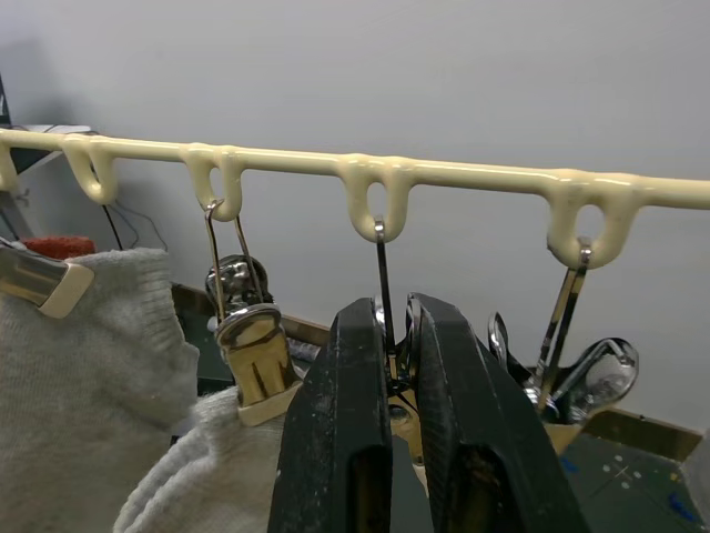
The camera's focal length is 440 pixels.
depth margin the spot at pixel 84,124 over the spot at pixel 110,258: 78.4 centimetres.
greater camera distance (the spot at pixel 409,381, the spot at pixel 686,49): The spot at pixel 686,49.
the spot at pixel 181,149 range from camera: 13.3 centimetres.
